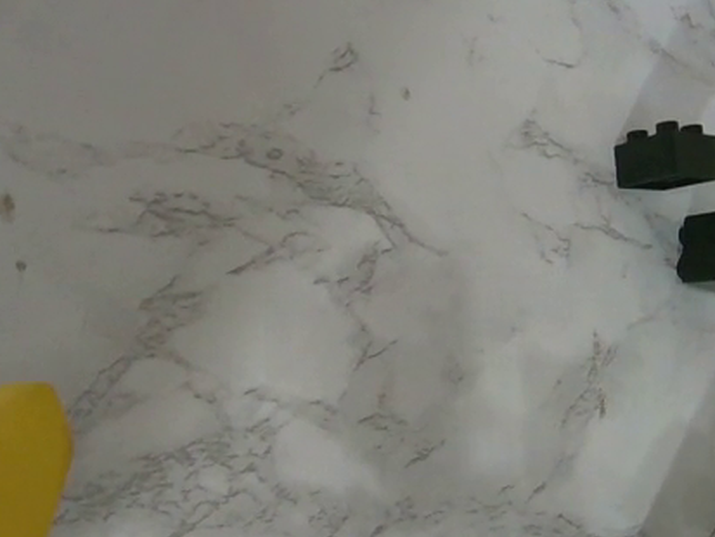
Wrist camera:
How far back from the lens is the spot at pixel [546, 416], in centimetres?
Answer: 26.4 cm
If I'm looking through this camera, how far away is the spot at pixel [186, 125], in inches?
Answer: 8.2 in
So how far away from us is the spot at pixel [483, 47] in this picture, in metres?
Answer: 0.263 m
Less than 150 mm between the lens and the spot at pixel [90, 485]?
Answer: no
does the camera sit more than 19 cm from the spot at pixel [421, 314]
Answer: yes
